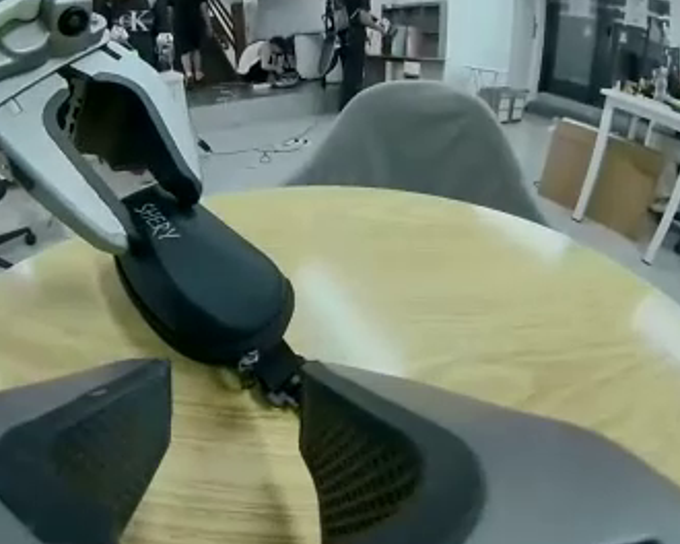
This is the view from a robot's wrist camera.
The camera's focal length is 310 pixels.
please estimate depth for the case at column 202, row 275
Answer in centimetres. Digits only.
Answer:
12.9
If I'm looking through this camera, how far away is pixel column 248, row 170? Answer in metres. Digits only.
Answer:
2.115
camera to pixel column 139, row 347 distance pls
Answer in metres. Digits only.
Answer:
0.150
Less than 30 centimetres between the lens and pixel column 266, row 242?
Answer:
yes
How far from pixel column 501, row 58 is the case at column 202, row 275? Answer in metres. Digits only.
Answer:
4.948
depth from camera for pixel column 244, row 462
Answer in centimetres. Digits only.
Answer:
12.1
